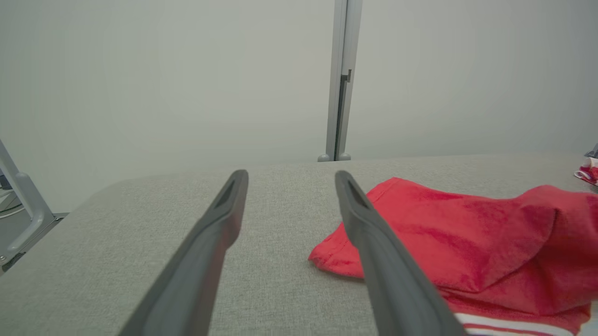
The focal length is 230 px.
A string stretched from the garment @ 467,237 to point 500,223 would measure 3.6 centimetres.
With the garment @ 467,237 set to zero depth, point 356,41 sits at 38.0 centimetres.
Relative to the camera, point 232,283 sits at a depth of 22.3 centimetres.
The nearer to the camera, of point 420,105 and point 500,223, is point 500,223.
